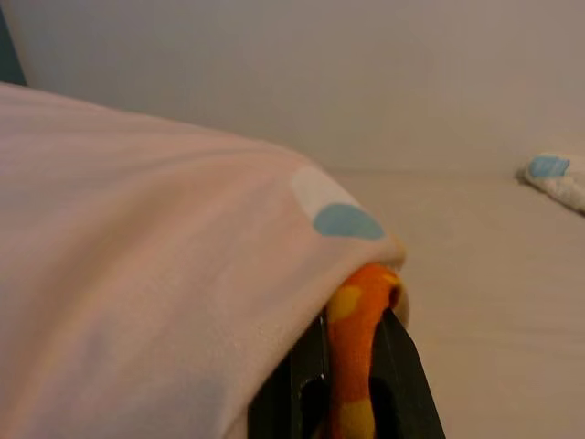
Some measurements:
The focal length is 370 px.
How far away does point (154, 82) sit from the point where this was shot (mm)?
831 mm.
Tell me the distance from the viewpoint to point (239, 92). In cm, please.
84.5 cm.
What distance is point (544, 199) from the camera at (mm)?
857 mm.
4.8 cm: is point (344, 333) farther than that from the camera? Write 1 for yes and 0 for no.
1
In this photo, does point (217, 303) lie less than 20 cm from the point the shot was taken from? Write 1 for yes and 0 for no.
1
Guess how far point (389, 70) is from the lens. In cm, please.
83.4 cm.
